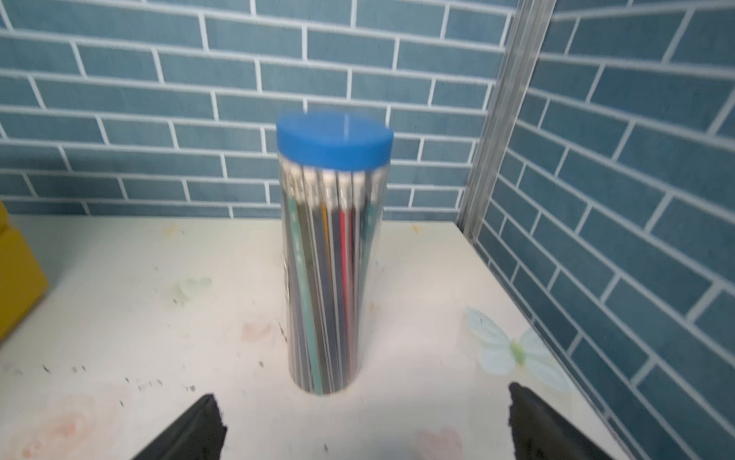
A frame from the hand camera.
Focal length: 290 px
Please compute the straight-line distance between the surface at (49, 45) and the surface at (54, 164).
0.16 m
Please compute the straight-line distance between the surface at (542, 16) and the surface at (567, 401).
0.45 m
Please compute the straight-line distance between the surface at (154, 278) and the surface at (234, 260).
0.09 m
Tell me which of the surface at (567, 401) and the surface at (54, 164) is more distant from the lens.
the surface at (54, 164)
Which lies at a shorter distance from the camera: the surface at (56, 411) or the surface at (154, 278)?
the surface at (56, 411)
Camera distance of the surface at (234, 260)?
0.38 m
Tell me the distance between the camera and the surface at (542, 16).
0.41 m
